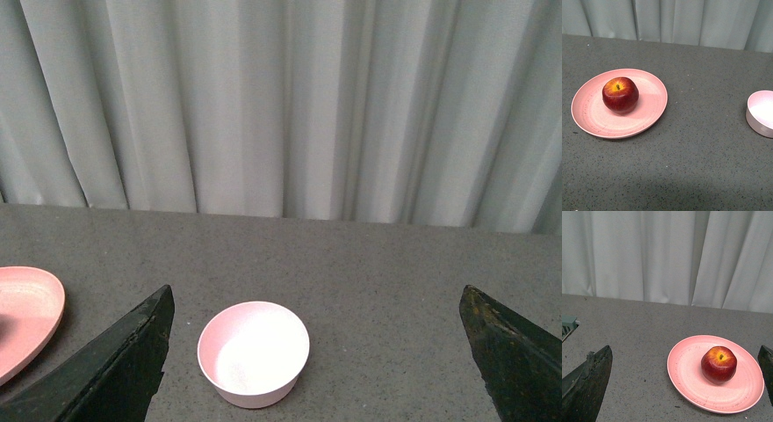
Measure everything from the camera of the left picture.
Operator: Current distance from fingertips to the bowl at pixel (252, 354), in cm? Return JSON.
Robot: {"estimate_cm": 35.7}
